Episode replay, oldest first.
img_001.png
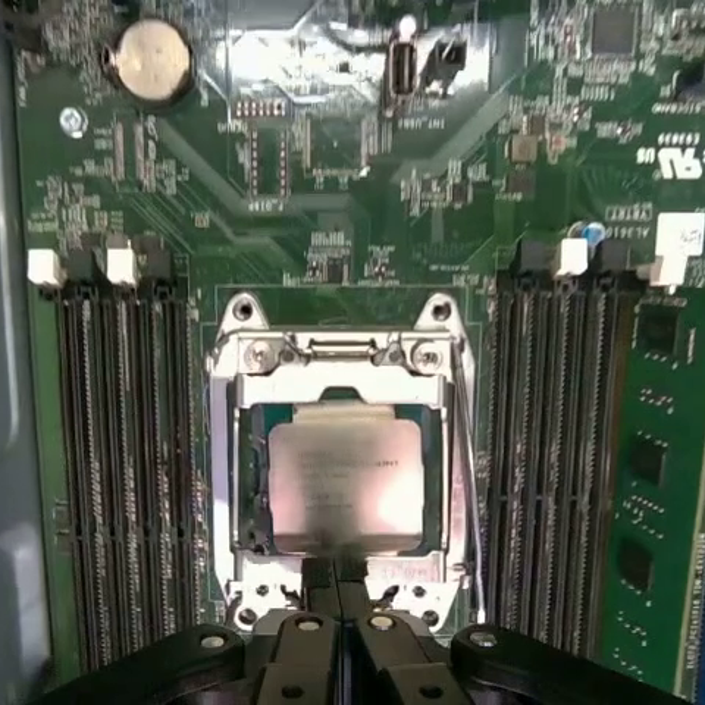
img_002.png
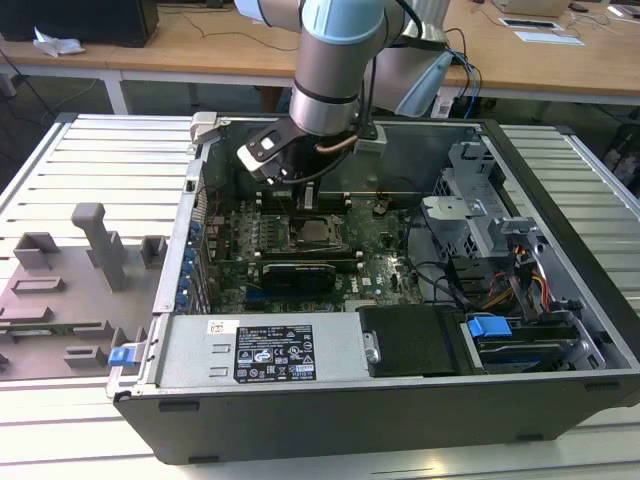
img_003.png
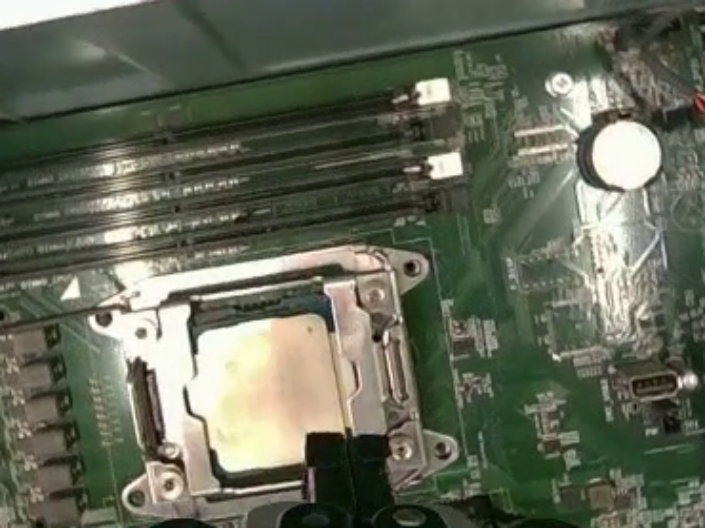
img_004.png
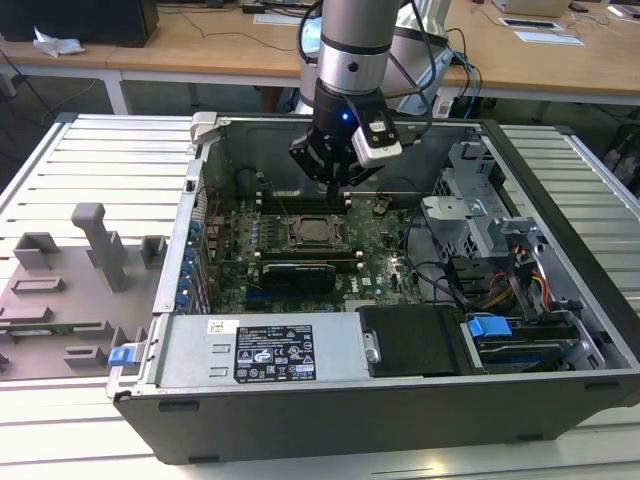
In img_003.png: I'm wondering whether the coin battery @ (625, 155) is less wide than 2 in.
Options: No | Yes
Yes
